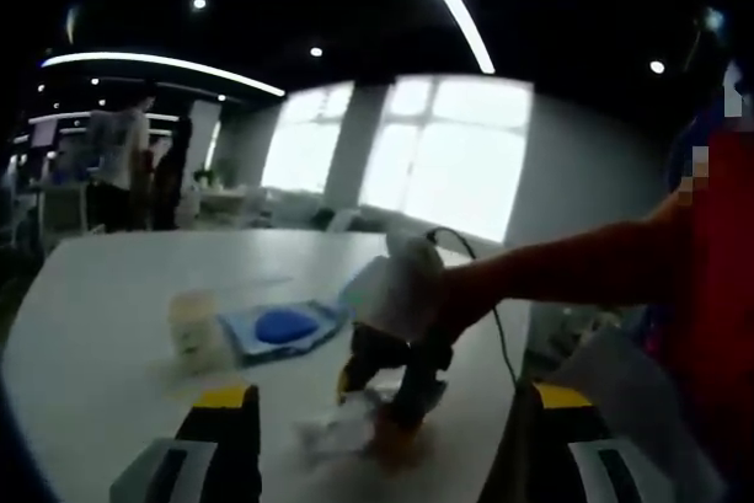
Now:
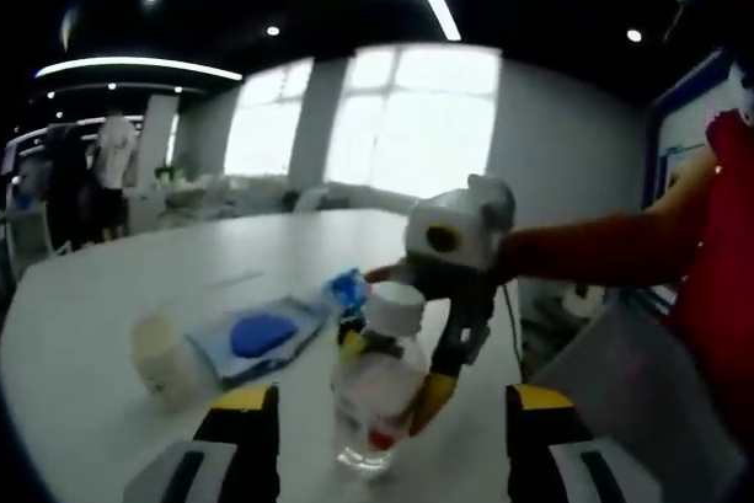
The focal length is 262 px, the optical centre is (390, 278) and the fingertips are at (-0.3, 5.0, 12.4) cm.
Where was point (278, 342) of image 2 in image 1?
[299, 335]
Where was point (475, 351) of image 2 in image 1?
[448, 359]
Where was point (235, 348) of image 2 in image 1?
[259, 334]
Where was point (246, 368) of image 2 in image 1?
[268, 350]
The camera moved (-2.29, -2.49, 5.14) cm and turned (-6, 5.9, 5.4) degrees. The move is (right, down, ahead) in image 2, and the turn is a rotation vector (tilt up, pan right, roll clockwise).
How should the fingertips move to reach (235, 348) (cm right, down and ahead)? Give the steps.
Same point in image 1: (259, 334)
Lens distortion: too large to triangulate
Estimated depth ≈ 28.4 cm
Right of the camera ≈ -19.9 cm
Down from the camera ≈ 9.0 cm
Offset = (right, down, depth) - fingertips = (-19.9, 9.0, 28.4) - (-0.3, 5.0, 12.4) = (-19.6, 4.0, 16.0) cm
Would closing now pinch that exact spot? no
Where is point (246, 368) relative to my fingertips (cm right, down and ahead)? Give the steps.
Same point in image 1: (268, 350)
Lens distortion: too large to triangulate
Estimated depth ≈ 26.2 cm
Right of the camera ≈ -17.0 cm
Down from the camera ≈ 10.6 cm
Offset = (right, down, depth) - fingertips = (-17.0, 10.6, 26.2) - (-0.3, 5.0, 12.4) = (-16.7, 5.6, 13.8) cm
Would closing now pinch that exact spot? no
